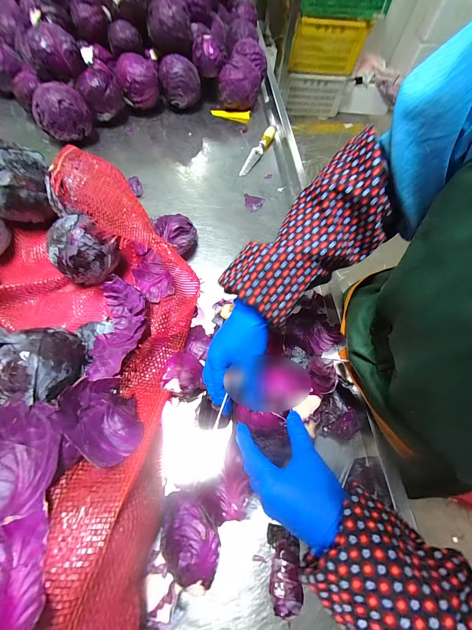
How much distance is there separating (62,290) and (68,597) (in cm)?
42.6

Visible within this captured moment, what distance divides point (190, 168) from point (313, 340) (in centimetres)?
52.0

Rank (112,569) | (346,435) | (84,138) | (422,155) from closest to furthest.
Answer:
(422,155), (112,569), (346,435), (84,138)

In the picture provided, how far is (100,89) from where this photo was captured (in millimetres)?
647

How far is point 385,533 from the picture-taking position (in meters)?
0.190

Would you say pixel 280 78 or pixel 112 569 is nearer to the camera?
pixel 112 569

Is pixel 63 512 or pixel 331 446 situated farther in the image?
pixel 331 446

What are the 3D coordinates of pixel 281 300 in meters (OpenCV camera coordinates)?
(0.047, -0.015, 0.272)

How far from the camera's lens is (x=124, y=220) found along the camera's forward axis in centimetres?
40.2

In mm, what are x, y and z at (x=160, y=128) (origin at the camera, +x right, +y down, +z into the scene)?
(-213, -529, 744)

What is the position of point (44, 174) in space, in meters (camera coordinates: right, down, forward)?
(-0.361, -0.264, 0.495)

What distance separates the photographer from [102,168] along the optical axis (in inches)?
17.86

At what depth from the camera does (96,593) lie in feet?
0.791

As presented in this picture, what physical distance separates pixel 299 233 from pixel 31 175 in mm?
510

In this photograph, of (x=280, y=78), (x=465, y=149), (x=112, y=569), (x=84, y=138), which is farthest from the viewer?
(x=280, y=78)

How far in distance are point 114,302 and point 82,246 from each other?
0.102 metres

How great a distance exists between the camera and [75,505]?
0.848 ft

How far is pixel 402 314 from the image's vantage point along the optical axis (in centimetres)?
25.1

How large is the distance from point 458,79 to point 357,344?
279 mm

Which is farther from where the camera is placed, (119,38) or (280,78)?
(280,78)

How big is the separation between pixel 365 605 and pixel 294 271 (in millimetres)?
255

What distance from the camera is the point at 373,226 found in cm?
27.0

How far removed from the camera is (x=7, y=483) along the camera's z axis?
0.879 ft
